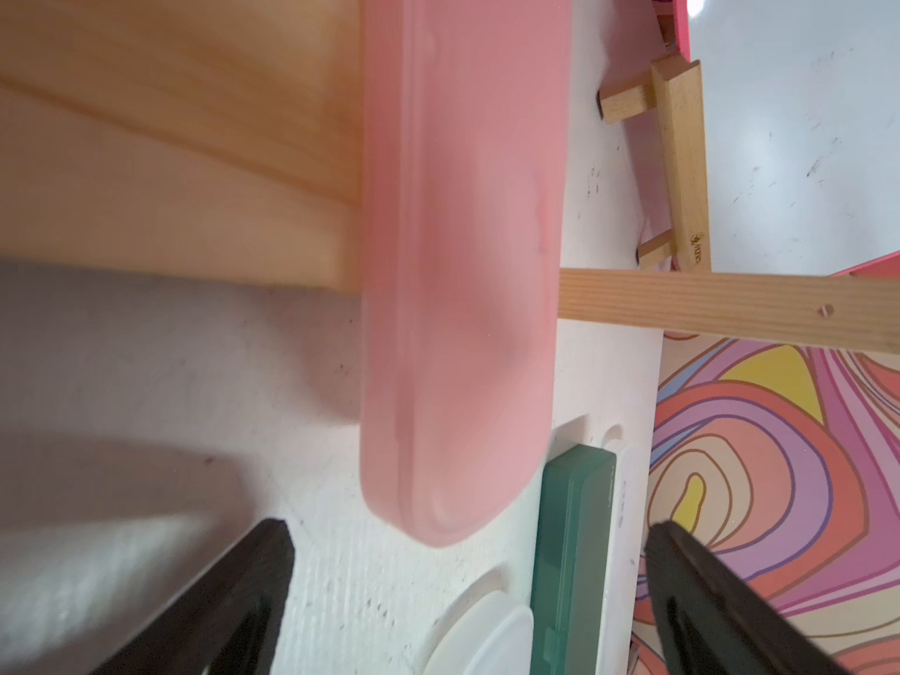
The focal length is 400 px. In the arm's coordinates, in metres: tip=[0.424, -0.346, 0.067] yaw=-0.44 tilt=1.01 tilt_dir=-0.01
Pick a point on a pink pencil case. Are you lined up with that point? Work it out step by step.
Pink pencil case: at (425, 31)
Spot straight below the gripper: (341, 481)
Error right in the picture ≈ -0.009 m, after correcting for the viewing angle (in raw pixels, the point is right of the landing spot)
Error up in the picture ≈ 0.105 m
Picture right, in the arm's axes = (cos(yaw), sin(yaw)) = (cos(-0.44), sin(-0.44)) = (0.905, -0.426)
Picture up, in the arm's axes = (-sin(yaw), cos(yaw)) = (0.426, 0.905)
Move = error right × picture right + error up × picture up = -0.009 × (0.905, -0.426) + 0.105 × (0.426, 0.905) = (0.037, 0.099) m
Target = tip + move = (0.424, -0.346) + (0.037, 0.099) = (0.461, -0.247) m
Distance to move = √(0.037² + 0.099²) = 0.106 m
Lined up (within 0.02 m)? 0.106 ≥ 0.02, so no
